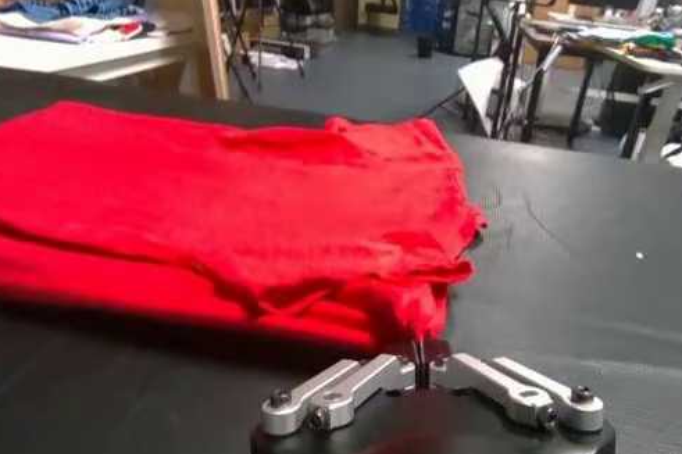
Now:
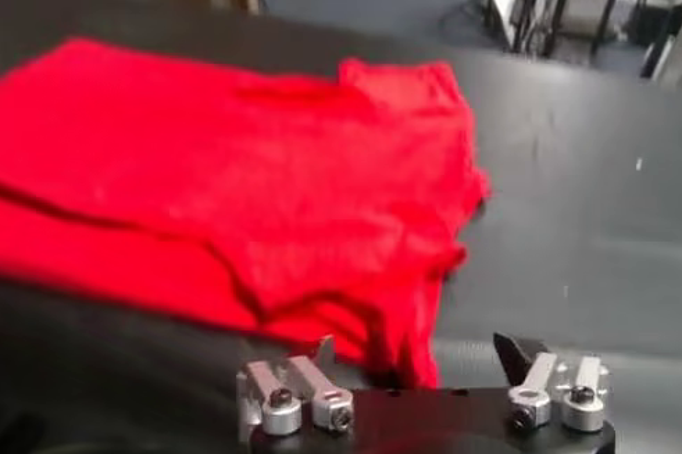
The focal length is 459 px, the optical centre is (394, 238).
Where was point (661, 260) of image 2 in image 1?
out of view
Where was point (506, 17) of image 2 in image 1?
[482, 111]
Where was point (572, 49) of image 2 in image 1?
[549, 139]
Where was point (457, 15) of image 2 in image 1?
[437, 111]
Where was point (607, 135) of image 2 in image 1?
[597, 218]
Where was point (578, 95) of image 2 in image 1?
[558, 174]
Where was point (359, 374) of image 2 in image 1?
out of view
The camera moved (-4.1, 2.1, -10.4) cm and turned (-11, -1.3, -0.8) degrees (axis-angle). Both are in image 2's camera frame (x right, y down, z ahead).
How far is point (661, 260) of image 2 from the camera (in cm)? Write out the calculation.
Match in image 1: out of view, so can't triangulate
Depth by eye: about 36.9 cm
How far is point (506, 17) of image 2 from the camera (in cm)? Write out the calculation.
Match in image 1: (482, 111)
Lens distortion: small
Corrected for the turn = (482, 111) rotated by (11, 1.3, 0.8) degrees = (503, 10)
Shift in y = 10 - 17 = -7 px, too small to triangulate
Depth by eye: about 292.3 cm
